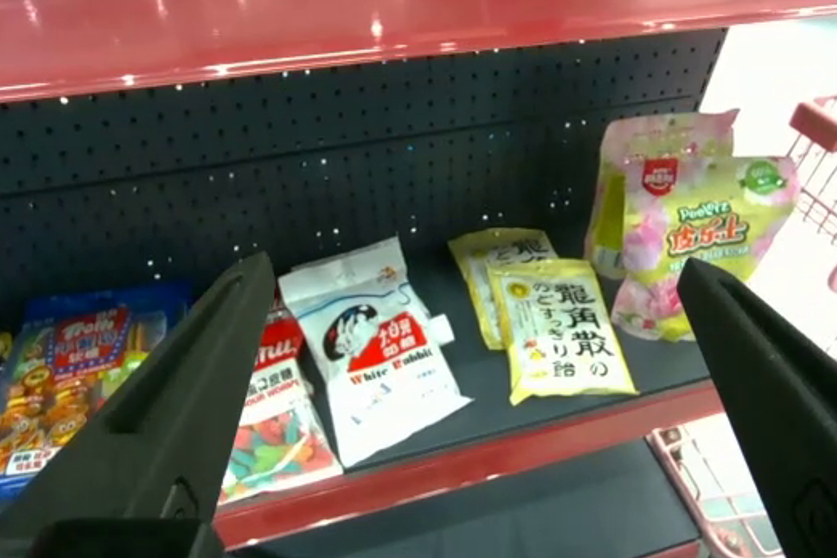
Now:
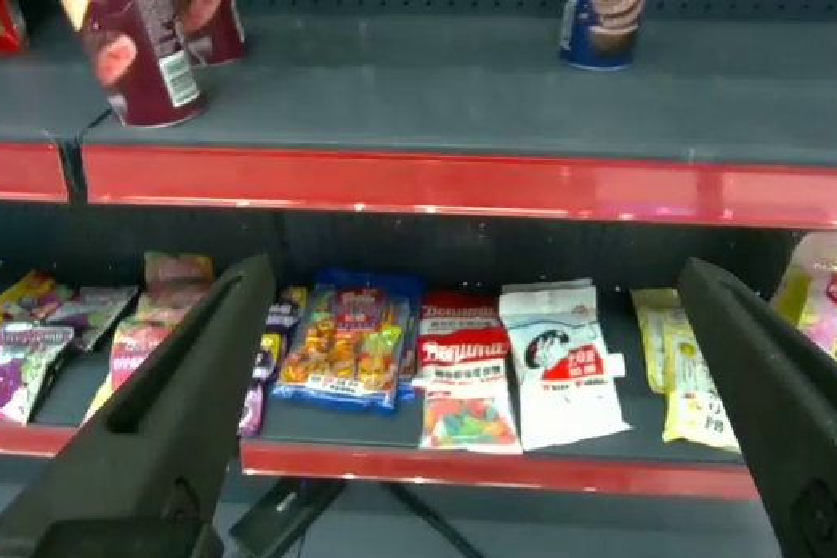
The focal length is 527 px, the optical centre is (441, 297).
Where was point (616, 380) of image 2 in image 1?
[444, 348]
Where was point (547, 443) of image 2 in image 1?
[372, 450]
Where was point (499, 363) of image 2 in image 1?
[289, 364]
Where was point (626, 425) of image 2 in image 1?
[465, 399]
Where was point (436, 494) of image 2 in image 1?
[292, 541]
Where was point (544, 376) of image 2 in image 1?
[352, 365]
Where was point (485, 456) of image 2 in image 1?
[294, 492]
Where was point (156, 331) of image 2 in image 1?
out of view
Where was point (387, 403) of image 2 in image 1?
hidden
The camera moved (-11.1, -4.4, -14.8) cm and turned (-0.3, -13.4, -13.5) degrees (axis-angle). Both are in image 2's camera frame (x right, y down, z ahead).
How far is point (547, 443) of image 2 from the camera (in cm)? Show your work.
Match in image 1: (372, 450)
Lens distortion: small
Corrected for the turn = (372, 450) rotated by (0.3, 13.4, 13.5) degrees = (462, 440)
Disparity in x = 462 - 547 = -85 px
Pixels from centre = 462 - 441 = 21 px
Depth = (focal length * move right - pixels from centre * move ahead) / disparity = (527 * (-11.1) - 21 * (-14.8)) / (-85) = (-5849.7 - (-310.8)) / (-85) = -5538.9 / (-85) = 65.2 cm
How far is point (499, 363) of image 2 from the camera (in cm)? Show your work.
Match in image 1: (289, 364)
Lens distortion: small
Corrected for the turn = (289, 364) rotated by (0.3, 13.4, 13.5) degrees = (405, 337)
Disparity in x = 405 - 499 = -94 px
Pixels from centre = 405 - 441 = -36 px
Depth = (focal length * move right - pixels from centre * move ahead) / disparity = (527 * (-11.1) - (-36) * (-14.8)) / (-94) = (-5849.7 - 532.8) / (-94) = -6382.5 / (-94) = 67.9 cm
